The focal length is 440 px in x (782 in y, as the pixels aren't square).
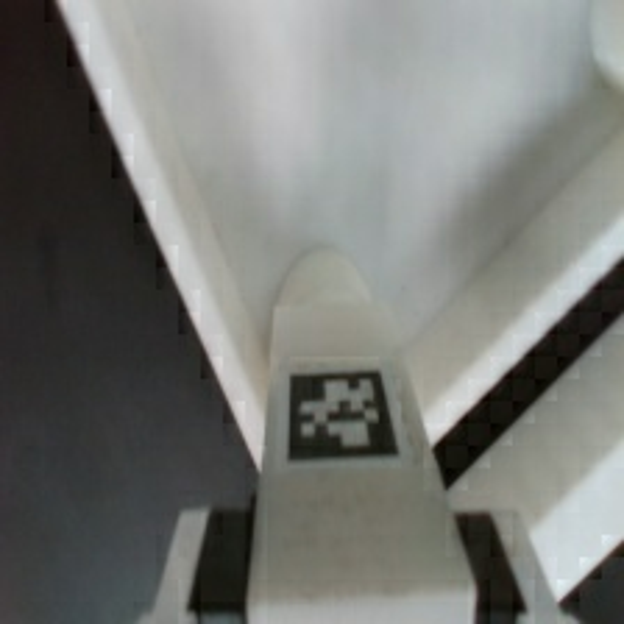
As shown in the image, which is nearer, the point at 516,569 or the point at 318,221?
the point at 516,569

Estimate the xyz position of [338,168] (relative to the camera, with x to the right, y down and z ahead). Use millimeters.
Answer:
(7, -25, 138)

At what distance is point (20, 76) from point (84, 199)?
0.025 m

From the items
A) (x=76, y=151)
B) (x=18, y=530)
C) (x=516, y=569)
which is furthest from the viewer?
(x=18, y=530)

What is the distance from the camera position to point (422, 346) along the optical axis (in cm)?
14.6

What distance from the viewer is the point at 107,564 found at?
6.30 inches

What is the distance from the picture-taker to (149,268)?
14.2 cm

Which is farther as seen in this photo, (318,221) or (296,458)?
(318,221)

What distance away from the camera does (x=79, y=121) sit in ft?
0.432

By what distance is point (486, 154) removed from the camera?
14.1cm

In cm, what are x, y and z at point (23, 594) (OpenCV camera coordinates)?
(-10.6, 5.9, 15.9)

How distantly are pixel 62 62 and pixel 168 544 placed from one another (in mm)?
96

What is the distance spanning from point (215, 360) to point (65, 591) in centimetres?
9.2

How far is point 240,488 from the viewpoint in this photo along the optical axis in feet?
0.521

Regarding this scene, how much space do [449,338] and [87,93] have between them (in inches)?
4.62

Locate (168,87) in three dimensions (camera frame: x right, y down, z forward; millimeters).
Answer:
(-43, -36, 130)

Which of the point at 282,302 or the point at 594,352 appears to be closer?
the point at 282,302

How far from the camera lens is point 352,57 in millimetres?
133

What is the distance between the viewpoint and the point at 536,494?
0.481 ft

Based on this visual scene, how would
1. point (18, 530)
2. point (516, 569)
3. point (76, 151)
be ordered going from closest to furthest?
1. point (516, 569)
2. point (76, 151)
3. point (18, 530)

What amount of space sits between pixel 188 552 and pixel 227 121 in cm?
8.1

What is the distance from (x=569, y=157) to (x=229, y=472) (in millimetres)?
129

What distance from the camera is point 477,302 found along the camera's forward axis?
0.140 m
